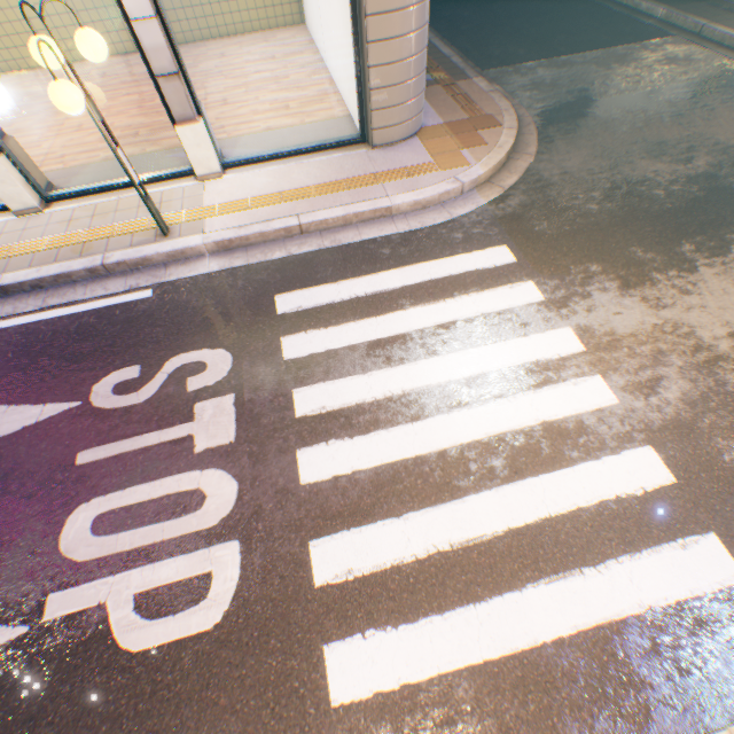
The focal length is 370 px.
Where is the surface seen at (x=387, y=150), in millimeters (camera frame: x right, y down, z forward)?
(341, -3672, 6234)

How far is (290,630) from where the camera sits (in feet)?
9.07

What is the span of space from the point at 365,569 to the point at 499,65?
34.9ft

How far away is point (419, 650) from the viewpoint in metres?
2.64

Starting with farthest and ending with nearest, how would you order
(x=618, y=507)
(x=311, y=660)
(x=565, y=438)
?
1. (x=565, y=438)
2. (x=618, y=507)
3. (x=311, y=660)

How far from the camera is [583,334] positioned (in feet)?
13.4

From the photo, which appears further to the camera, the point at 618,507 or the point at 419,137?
the point at 419,137

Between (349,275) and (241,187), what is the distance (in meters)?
2.65

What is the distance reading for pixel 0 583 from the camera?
3.08 meters

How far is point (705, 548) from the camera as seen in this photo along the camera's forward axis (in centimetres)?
287

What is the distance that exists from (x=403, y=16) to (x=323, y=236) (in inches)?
122

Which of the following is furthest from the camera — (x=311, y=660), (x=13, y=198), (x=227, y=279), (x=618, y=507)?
(x=13, y=198)

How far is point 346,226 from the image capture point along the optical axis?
5.45 metres

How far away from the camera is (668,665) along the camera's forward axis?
2.50 metres

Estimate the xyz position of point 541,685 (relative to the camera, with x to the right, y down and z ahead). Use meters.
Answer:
(1.19, 2.16, 2.49)

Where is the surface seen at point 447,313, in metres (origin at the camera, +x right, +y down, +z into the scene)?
(0.97, -0.64, 4.40)

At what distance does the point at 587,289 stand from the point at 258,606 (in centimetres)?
478

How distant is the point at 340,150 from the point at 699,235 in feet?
17.9

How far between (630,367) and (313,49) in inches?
419

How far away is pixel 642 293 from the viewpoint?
4367 millimetres

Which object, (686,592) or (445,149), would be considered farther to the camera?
(445,149)

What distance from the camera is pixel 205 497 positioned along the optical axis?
3369mm

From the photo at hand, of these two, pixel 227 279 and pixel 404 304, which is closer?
pixel 404 304
